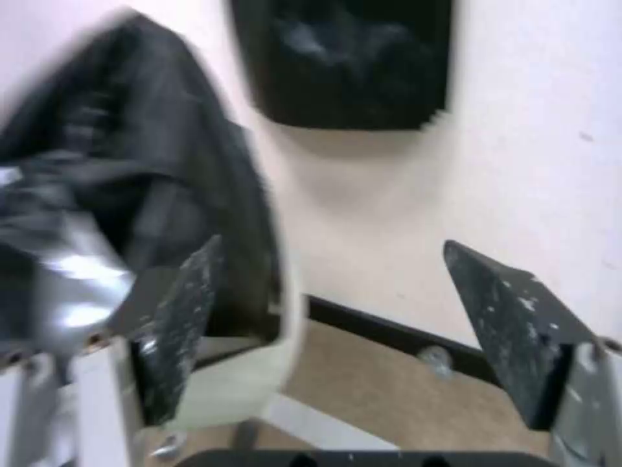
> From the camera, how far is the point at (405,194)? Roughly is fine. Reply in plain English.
The camera is 50 cm from the point at (405,194).
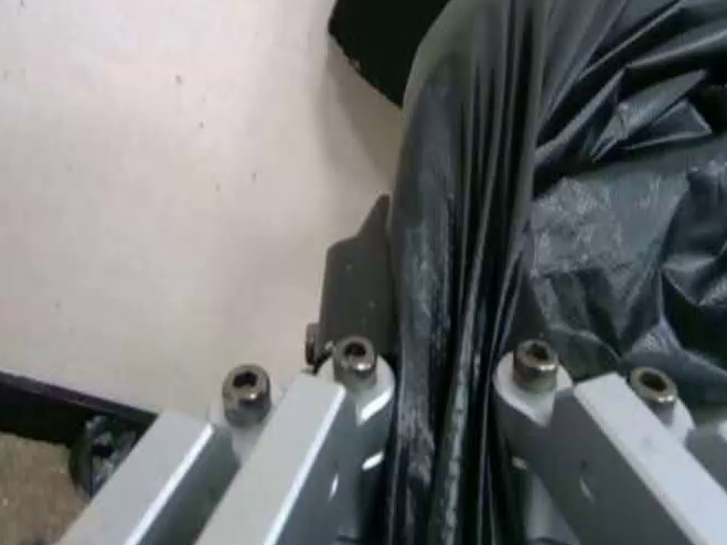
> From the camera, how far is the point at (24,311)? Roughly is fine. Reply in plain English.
The camera is 49 cm from the point at (24,311).
